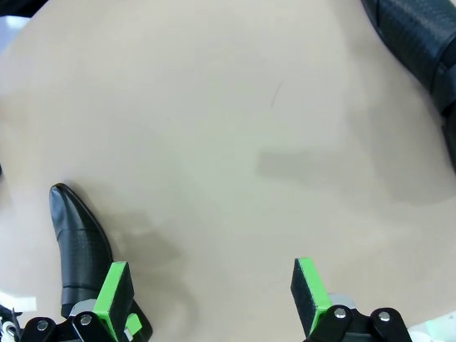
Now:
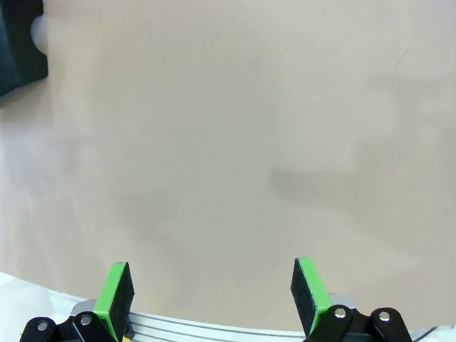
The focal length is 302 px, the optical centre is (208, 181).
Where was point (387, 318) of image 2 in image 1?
on the gripper
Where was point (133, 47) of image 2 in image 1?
[56, 139]
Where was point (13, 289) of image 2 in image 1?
out of view
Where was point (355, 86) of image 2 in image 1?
[239, 133]
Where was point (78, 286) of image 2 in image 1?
out of view
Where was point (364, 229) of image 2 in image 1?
[285, 260]
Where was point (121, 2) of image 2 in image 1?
[37, 99]
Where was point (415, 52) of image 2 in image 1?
[292, 79]
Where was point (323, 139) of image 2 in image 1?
[223, 189]
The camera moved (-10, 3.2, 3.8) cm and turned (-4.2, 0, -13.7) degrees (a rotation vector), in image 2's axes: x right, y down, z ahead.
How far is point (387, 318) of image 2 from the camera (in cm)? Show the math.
Same point in image 1: it moves with the camera, so can't triangulate
Depth by eye ≈ 8.2 cm
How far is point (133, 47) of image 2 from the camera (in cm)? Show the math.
Same point in image 1: (56, 139)
Lens distortion: too large to triangulate
Depth by eye ≈ 35.3 cm
